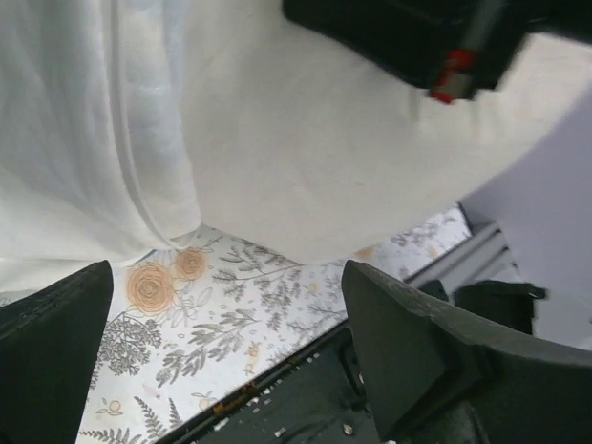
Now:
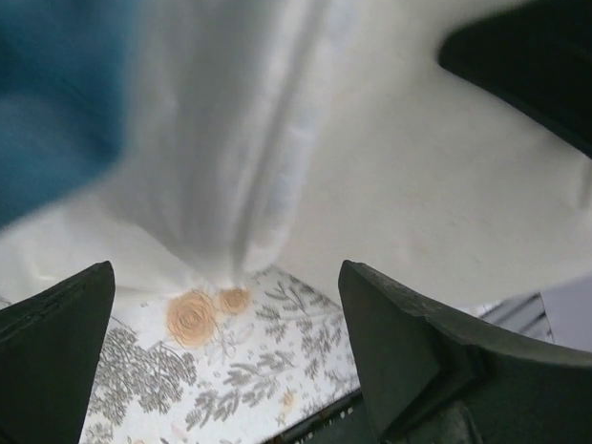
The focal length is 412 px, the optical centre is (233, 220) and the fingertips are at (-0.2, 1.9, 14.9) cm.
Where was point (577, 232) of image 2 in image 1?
[421, 141]
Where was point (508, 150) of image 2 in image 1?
[350, 83]
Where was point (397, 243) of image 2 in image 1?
[293, 181]
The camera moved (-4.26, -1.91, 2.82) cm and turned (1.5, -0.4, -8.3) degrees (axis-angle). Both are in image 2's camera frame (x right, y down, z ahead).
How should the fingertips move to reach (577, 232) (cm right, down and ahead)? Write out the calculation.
Match in image 1: (421, 141)
Lens distortion: small
With the camera's turn undone = (421, 141) rotated by (-1.5, 0.4, 8.3) degrees = (432, 180)
Parallax in x = 432 - 577 = -145 px
Pixels from centre = 432 - 233 = 199 px
Depth = (focal length * move right - pixels from centre * move ahead) / parallax = (412 * (-4.26) - 199 * 2.82) / (-145) = (-1755.12 - 561.18) / (-145) = -2316.3 / (-145) = 16.0 cm
Right of the camera: about 13.6 cm
Down from the camera: about 0.5 cm
From the fingertips = (right, down, depth) - fingertips = (13.6, 0.5, 16.0) - (-0.2, 1.9, 14.9) = (13.8, -1.4, 1.1) cm
Between the fingers? no
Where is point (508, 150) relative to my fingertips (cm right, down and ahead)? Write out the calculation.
Match in image 1: (350, 83)
Lens distortion: small
With the camera's turn undone = (350, 83) rotated by (-1.5, 0.4, 8.3) degrees = (370, 113)
Parallax in x = 370 - 508 = -138 px
Pixels from centre = 370 - 233 = 137 px
Depth = (focal length * move right - pixels from centre * move ahead) / parallax = (412 * (-4.26) - 137 * 2.82) / (-138) = (-1755.12 - 386.34) / (-138) = -2141.46 / (-138) = 15.5 cm
Right of the camera: about 10.5 cm
Down from the camera: about -2.7 cm
From the fingertips = (right, down, depth) - fingertips = (10.5, -2.7, 15.5) - (-0.2, 1.9, 14.9) = (10.7, -4.6, 0.6) cm
Between the fingers? no
